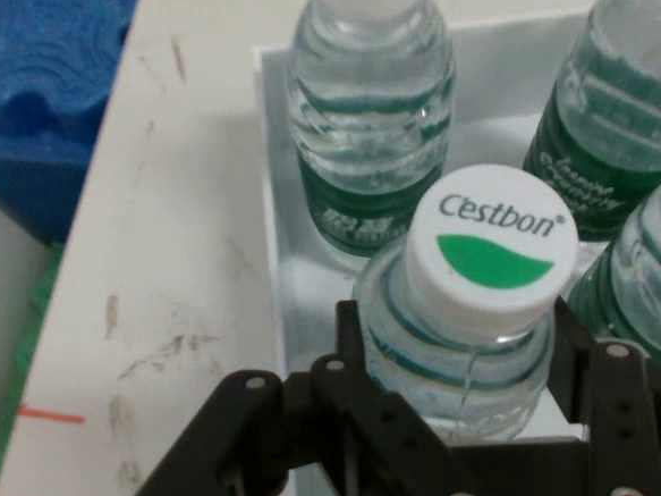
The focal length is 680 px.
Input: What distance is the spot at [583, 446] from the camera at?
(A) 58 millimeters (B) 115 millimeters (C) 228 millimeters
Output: B
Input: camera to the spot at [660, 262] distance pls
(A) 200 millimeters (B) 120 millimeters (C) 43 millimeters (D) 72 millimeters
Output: A
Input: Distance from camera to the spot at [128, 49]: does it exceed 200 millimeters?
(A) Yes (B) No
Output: A
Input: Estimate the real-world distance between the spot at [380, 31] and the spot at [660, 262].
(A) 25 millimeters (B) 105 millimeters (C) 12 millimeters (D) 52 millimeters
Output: B
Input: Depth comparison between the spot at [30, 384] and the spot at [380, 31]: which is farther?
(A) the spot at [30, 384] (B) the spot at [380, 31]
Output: A
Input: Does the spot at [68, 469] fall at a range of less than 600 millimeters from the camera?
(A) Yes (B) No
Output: A
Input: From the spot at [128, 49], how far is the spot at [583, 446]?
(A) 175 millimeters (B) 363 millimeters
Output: B
